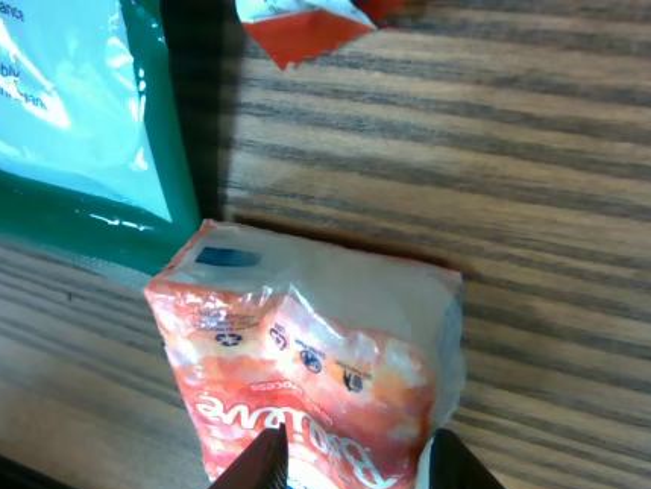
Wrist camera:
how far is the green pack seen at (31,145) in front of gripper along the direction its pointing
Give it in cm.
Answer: 2.5 cm
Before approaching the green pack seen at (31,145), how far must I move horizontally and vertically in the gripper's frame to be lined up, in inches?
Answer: 2.5 in left and 2.1 in up
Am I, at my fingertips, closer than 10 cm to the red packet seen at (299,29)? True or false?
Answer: True
